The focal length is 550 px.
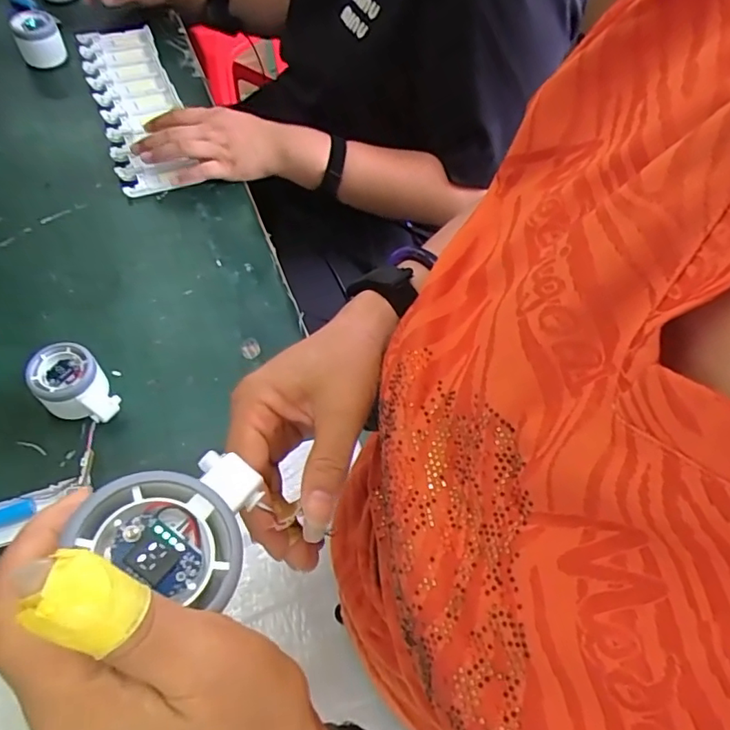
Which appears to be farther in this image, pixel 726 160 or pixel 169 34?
pixel 169 34

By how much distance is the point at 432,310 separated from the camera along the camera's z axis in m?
0.250

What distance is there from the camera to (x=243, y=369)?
578mm

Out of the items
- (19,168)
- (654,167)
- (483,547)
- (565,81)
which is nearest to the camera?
(654,167)

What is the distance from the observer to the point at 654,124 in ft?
0.643

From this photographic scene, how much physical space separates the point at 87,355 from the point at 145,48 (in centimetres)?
53.3

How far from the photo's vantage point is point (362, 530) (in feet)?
1.198

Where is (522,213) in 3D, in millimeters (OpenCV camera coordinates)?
(72, -69, 251)

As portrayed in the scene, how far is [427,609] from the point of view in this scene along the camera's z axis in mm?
209

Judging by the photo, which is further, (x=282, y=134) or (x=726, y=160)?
(x=282, y=134)

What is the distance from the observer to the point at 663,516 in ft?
0.493

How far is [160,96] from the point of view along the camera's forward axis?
758 millimetres

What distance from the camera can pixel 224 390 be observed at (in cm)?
56.4

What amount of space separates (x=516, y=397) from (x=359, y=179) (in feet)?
1.864

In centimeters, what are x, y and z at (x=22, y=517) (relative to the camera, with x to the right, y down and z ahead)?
(-29.7, 13.2, 47.7)

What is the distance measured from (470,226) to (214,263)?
17.28 inches

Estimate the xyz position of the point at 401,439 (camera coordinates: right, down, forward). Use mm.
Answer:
(15, 32, 235)

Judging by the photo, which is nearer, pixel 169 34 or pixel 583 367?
pixel 583 367

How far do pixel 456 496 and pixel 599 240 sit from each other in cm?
11.1

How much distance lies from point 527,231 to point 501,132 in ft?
1.637

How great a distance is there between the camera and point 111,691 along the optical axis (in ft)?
0.513

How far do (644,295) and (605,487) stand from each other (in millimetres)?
65

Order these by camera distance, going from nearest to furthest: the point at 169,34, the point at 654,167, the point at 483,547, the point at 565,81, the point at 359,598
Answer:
1. the point at 654,167
2. the point at 483,547
3. the point at 565,81
4. the point at 359,598
5. the point at 169,34
